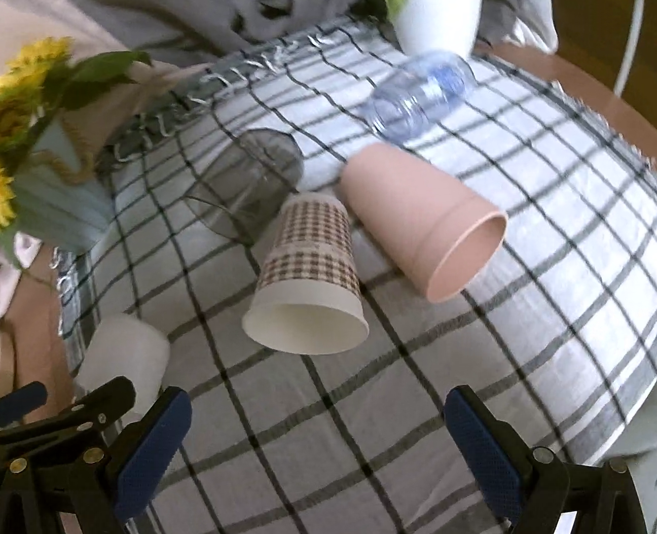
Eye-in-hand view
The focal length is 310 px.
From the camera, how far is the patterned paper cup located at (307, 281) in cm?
15.9 cm.
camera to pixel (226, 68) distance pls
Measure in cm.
38.6 cm.
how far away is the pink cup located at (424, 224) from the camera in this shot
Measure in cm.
16.5 cm.
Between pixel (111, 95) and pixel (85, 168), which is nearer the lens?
Pixel (85, 168).
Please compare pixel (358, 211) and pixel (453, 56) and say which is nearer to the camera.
Pixel (358, 211).
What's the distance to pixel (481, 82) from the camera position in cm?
32.3 cm.
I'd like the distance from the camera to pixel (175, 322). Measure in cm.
24.0 cm.
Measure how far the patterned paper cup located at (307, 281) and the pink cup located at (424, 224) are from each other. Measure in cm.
7.0 cm.
